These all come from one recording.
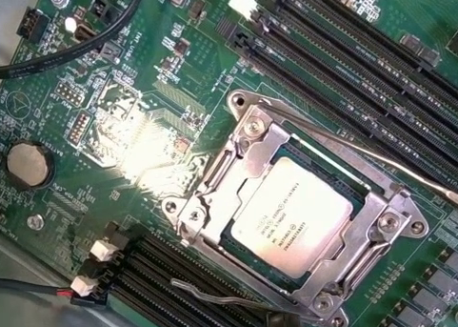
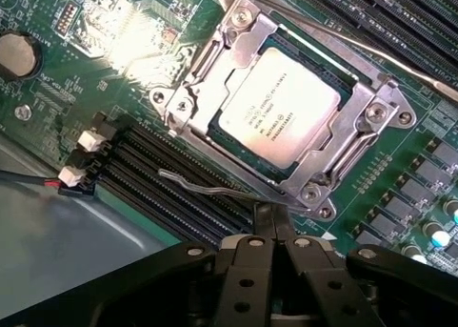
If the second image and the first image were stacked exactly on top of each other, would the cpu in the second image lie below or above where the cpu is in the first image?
above
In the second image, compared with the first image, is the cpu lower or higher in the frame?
higher
